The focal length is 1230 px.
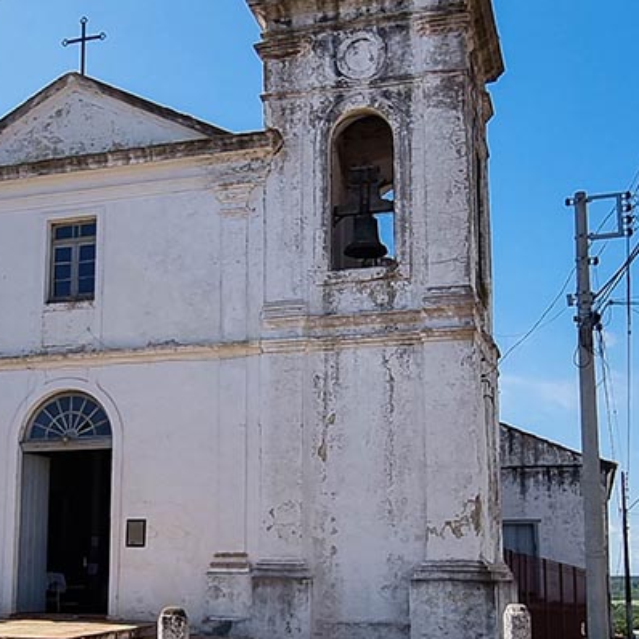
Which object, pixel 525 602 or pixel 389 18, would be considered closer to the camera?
pixel 389 18

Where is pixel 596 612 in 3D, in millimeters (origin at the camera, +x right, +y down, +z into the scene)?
(3621, 3839, 16636)

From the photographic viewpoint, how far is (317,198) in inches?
675

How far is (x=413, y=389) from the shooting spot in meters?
16.2

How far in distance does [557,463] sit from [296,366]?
14049mm

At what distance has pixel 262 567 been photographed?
16343mm

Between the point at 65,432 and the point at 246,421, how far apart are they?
9.52ft

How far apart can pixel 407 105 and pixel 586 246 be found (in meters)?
3.35

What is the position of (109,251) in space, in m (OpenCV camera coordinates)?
(-3.11, -1.01, 18.13)

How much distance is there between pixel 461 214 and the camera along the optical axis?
1650cm

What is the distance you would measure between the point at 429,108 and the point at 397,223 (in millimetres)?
1639

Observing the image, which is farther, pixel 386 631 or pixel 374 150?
pixel 374 150

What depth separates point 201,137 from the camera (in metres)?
17.9

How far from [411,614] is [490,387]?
137 inches

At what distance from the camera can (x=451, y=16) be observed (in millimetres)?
16780

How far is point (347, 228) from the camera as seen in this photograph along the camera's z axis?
17902mm

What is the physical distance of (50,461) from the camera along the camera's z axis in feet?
62.8

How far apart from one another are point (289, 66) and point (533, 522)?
1508 centimetres

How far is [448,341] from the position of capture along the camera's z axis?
16.1 m

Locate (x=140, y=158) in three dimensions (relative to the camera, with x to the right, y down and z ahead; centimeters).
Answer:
(-263, -238, 1796)

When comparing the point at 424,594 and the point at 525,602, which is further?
the point at 525,602
